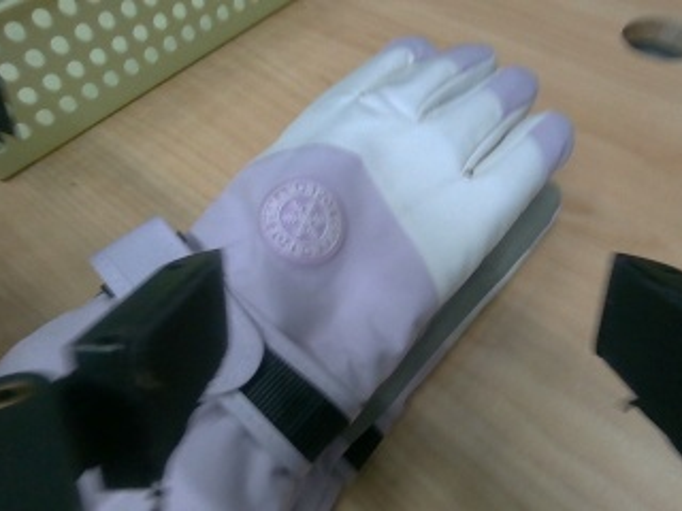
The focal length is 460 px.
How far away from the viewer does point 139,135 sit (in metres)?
0.298

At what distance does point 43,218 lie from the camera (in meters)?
0.268

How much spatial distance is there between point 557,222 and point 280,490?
0.182 metres

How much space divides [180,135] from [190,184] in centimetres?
4.4

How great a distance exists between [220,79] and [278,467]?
27.2 cm

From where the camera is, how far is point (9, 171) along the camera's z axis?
0.283 meters

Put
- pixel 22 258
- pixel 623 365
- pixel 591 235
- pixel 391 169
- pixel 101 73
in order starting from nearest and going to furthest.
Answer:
pixel 623 365 → pixel 391 169 → pixel 591 235 → pixel 22 258 → pixel 101 73

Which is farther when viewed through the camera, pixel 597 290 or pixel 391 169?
pixel 597 290

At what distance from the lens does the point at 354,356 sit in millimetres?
141

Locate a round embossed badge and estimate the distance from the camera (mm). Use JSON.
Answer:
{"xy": [303, 220], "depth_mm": 152}

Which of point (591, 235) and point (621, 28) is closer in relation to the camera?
point (591, 235)

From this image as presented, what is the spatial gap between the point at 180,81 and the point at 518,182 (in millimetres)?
254

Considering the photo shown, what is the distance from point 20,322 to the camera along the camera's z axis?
0.232 m

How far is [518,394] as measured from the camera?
0.613 ft

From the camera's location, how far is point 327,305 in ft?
0.486

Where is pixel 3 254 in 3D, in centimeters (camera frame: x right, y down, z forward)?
(-18.0, -0.1, 25.7)

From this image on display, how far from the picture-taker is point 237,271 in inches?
5.88

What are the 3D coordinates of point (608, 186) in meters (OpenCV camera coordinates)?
(0.142, -0.037, 0.238)
